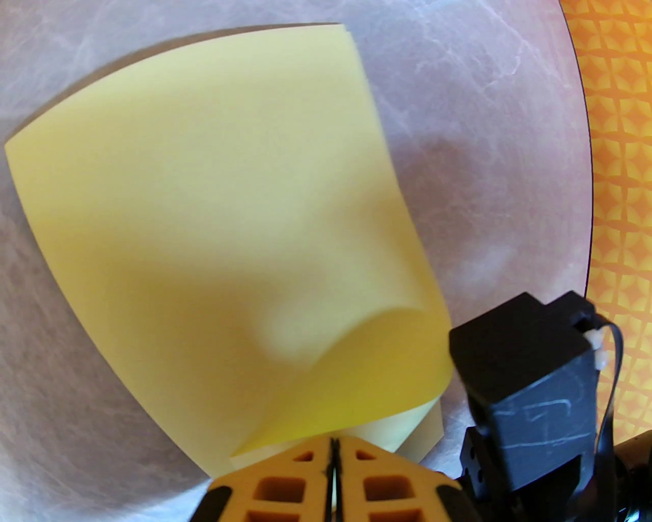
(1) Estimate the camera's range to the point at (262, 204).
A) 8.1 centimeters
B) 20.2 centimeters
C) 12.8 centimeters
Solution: A
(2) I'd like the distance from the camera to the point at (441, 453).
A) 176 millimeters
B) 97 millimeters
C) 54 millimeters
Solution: A
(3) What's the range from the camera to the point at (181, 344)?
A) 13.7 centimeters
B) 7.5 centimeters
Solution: B
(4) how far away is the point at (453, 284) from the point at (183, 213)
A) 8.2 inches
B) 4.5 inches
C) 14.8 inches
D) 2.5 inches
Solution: B
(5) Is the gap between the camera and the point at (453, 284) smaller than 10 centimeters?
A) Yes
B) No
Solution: B
